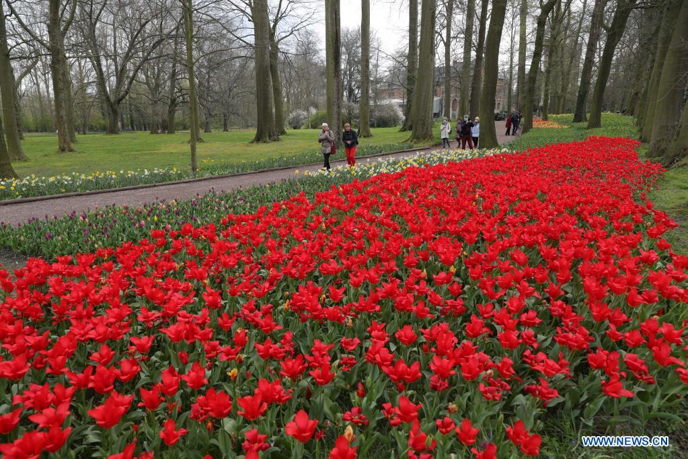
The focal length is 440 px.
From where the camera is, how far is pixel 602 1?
52.1ft

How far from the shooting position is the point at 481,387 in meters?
2.04

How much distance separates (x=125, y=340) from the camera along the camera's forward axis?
290cm

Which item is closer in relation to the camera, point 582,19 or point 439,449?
point 439,449

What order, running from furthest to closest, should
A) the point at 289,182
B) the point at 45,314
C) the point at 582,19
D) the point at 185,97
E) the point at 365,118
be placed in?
the point at 185,97, the point at 365,118, the point at 582,19, the point at 289,182, the point at 45,314

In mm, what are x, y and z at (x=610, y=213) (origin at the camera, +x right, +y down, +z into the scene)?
(3196, -198, 5336)

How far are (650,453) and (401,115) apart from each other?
45.5 metres

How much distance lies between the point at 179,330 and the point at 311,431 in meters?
1.04

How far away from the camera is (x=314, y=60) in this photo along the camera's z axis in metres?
50.0

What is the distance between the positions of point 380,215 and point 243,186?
613cm

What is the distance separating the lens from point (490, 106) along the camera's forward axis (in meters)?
16.4

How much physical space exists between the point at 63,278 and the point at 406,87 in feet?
95.3

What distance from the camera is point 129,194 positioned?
10141 mm

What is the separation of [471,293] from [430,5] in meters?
18.3

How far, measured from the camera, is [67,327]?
3145 mm

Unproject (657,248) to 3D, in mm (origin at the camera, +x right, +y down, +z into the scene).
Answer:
(3048, 186, 4324)

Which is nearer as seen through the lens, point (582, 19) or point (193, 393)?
point (193, 393)

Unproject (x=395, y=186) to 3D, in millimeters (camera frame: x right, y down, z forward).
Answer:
(824, -680, 7078)

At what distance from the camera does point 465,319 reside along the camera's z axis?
3.26m

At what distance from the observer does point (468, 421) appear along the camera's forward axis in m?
1.73

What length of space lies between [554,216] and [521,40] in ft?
100

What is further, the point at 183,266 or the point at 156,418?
the point at 183,266

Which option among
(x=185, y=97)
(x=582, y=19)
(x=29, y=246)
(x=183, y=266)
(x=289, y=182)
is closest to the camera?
(x=183, y=266)
